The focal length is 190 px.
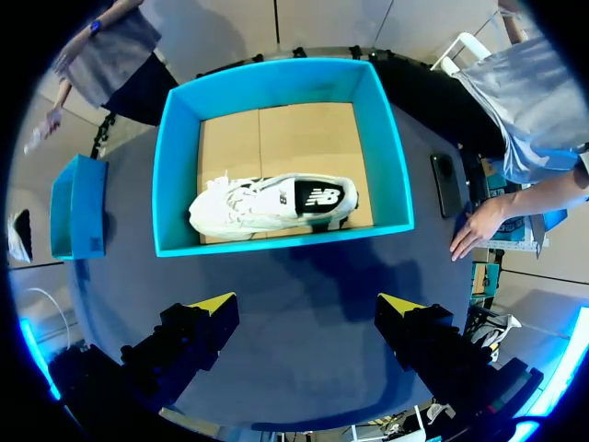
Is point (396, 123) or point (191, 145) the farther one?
point (396, 123)

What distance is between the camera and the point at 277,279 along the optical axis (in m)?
0.365

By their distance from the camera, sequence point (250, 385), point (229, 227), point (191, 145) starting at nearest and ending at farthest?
point (229, 227), point (191, 145), point (250, 385)

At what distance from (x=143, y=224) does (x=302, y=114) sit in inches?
18.18

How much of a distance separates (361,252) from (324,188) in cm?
17.9

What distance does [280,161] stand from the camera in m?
0.367

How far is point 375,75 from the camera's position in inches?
9.44

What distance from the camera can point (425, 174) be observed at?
0.385m

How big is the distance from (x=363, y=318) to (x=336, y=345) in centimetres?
8.8

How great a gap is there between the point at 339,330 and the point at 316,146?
1.268 feet

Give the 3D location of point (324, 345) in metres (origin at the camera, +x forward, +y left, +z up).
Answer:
(0.367, -0.037, -0.262)

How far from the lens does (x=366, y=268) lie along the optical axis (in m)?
0.374

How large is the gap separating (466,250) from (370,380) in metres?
0.416

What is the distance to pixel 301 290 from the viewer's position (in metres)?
0.367

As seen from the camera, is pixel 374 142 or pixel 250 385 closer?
pixel 374 142

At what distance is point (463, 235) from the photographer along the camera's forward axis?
1.147 feet

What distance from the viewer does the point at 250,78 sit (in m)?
0.261

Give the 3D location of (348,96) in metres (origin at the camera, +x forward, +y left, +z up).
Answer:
(0.348, -0.089, 0.285)

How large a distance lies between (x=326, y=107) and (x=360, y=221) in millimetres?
262

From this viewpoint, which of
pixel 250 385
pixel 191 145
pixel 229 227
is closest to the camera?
pixel 229 227

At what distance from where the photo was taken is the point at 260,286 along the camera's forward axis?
1.193 feet

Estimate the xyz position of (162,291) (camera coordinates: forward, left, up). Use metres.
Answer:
(0.352, 0.350, -0.157)

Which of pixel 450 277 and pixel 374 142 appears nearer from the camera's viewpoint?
pixel 374 142
